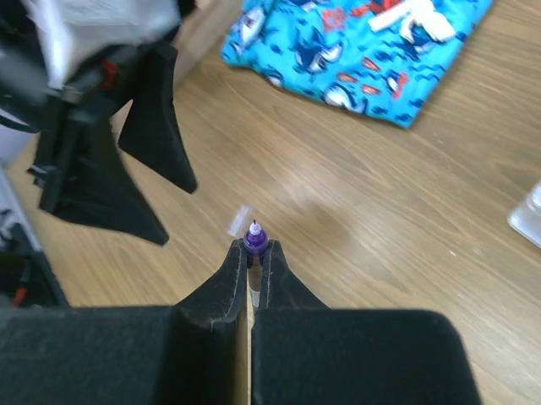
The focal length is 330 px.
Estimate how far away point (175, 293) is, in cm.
40.7
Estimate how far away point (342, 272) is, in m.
0.336
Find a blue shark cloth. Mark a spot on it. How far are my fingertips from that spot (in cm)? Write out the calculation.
Where the fingertips would meet: at (259, 248), depth: about 14.9 cm
Blue shark cloth: at (316, 48), depth: about 37.6 cm
Forward = object depth - fingertip depth = 37.6 - 14.9 = 22.7 cm
Right of the fingertips: about 5.6 cm
Down from the fingertips: about -19.7 cm
Distance = sqrt(forward^2 + right^2 + down^2) = sqrt(22.7^2 + 5.6^2 + (-19.7)^2) = 30.6 cm
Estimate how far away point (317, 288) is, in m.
0.342
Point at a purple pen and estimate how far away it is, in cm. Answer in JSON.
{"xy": [256, 240], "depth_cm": 12.9}
